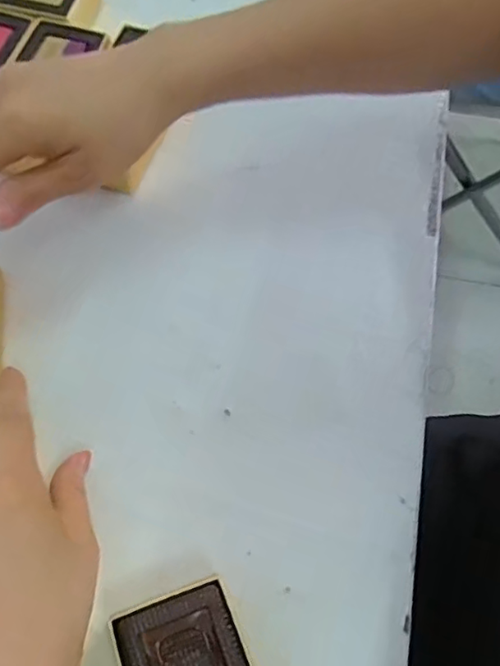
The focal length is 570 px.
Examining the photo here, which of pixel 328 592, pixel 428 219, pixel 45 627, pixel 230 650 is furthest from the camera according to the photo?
pixel 428 219

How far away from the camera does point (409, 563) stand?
303 millimetres

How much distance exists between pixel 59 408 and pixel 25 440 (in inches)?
2.51

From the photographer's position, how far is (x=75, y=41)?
39.7 cm

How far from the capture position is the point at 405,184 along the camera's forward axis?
0.404 meters

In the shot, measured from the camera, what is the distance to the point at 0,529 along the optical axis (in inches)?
8.83

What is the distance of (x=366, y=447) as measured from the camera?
12.78 inches

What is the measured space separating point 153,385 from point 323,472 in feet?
0.353

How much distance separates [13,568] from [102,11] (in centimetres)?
40.9

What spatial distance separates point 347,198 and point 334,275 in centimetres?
6.1

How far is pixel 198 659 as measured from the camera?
0.257 metres

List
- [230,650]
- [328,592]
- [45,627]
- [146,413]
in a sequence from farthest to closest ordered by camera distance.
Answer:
[146,413] → [328,592] → [230,650] → [45,627]

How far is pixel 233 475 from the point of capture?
314 mm

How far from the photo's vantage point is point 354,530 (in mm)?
307

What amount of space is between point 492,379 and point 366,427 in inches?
33.73

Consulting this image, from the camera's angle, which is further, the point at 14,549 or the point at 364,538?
the point at 364,538

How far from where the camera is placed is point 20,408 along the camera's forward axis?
0.265 meters

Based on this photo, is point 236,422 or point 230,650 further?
point 236,422

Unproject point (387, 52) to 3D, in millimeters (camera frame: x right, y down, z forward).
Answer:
(72, -149, 320)

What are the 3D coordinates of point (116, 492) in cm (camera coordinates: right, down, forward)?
(-7.2, 8.6, 30.1)

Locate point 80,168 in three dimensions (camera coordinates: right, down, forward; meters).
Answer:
(-0.085, -0.081, 0.279)

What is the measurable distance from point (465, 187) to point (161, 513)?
0.859 metres
